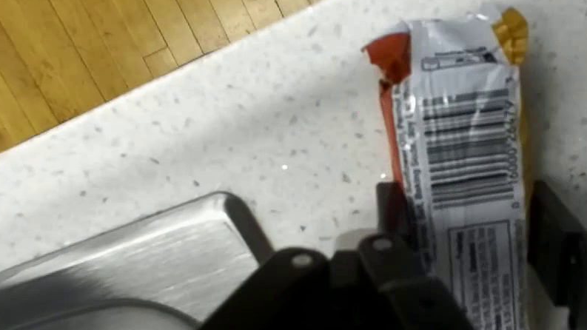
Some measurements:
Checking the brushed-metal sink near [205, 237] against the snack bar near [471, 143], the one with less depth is the snack bar.
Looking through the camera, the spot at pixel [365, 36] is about 168 mm away.
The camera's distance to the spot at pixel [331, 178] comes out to 184 mm.
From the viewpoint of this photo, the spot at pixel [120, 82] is 1136 mm away.
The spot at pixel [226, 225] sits 194 mm from the camera.
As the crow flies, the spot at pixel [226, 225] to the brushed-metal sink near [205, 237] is 10 mm.
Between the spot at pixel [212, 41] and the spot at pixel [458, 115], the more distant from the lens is the spot at pixel [212, 41].
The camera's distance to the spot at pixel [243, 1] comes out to 1040 mm.
